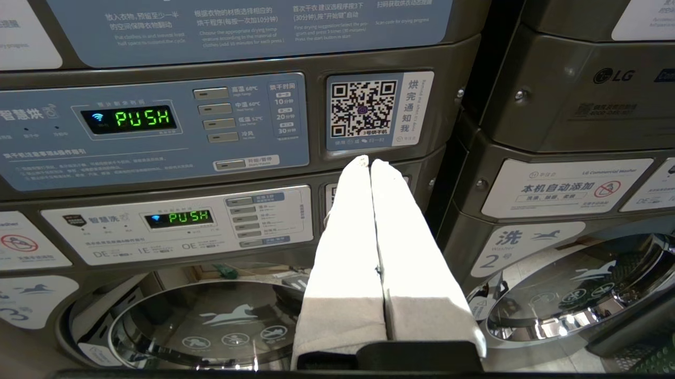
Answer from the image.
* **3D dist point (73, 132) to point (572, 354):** 152.3 cm
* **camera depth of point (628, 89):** 35.3 cm
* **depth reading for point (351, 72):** 30.3 cm
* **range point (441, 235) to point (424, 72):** 34.8 cm
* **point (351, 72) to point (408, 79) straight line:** 5.6 cm
